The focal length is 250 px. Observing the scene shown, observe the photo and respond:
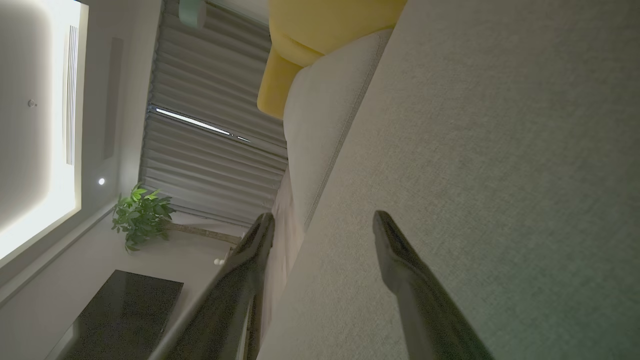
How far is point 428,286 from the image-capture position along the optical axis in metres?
0.071

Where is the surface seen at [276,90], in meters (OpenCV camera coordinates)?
(-0.470, -1.163, 2.616)

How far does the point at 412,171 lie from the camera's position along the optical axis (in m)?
0.206

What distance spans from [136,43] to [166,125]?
1.017m

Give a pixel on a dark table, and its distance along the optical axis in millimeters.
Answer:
(124, 315), 2203 millimeters

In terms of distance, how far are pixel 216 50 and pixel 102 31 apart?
1.170 metres

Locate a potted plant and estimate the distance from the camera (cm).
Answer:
(139, 218), 294.1 cm

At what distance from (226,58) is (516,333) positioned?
3.844m

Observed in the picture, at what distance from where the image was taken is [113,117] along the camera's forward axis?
3.092 metres

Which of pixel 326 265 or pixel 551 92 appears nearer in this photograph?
pixel 551 92

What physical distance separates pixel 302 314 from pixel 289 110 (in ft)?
5.684

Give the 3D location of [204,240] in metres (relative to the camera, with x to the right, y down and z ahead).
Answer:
(-1.702, 0.600, 3.597)

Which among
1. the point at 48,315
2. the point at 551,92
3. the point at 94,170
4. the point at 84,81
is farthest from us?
the point at 94,170

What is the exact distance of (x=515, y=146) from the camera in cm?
13.4

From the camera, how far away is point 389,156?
244mm

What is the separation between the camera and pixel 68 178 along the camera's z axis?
265.3cm

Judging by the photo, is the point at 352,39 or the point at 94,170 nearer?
the point at 352,39

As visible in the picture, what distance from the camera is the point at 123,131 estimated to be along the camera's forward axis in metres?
3.314

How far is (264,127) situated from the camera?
141.75 inches
